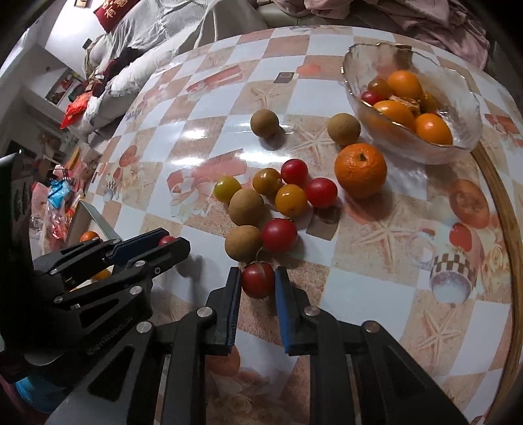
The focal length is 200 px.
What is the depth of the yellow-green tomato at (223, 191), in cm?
15.7
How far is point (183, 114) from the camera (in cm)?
23.4
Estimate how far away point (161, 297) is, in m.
0.17
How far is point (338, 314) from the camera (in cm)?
11.4
